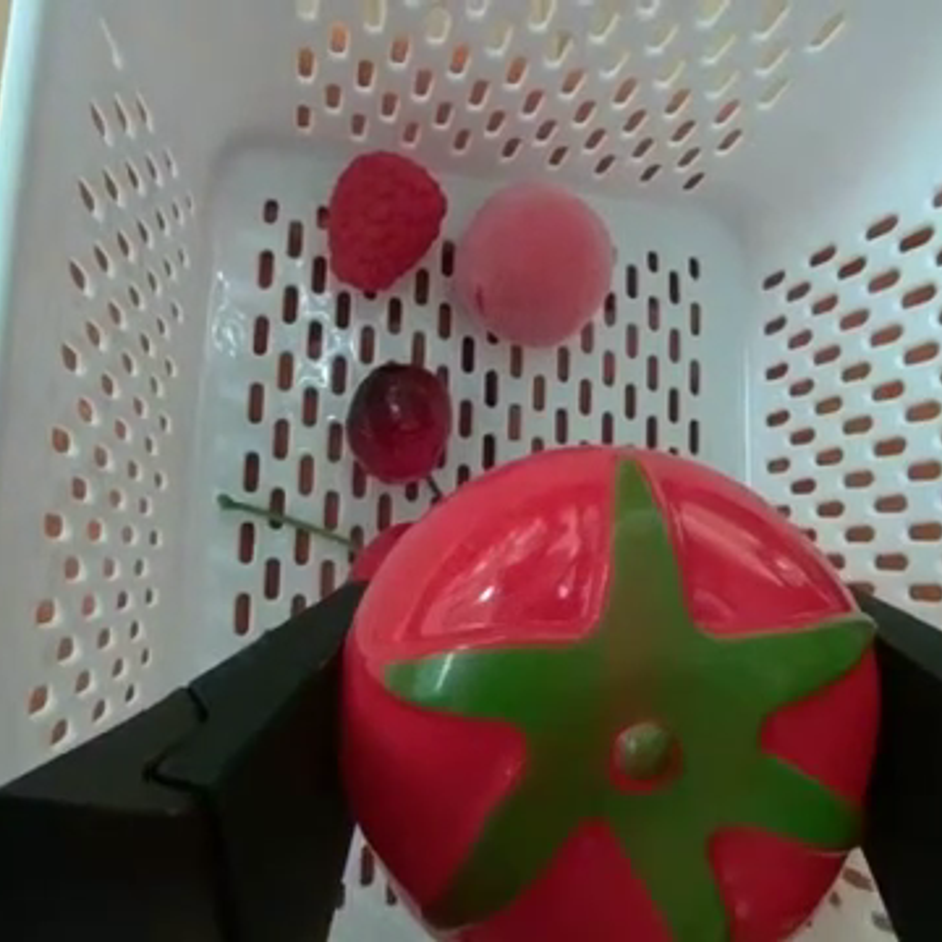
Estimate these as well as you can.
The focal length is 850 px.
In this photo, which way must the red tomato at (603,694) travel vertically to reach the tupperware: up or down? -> up
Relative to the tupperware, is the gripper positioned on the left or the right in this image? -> right
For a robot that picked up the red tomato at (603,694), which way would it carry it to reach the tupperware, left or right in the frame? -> left
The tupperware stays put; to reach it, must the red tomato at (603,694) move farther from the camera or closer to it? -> farther
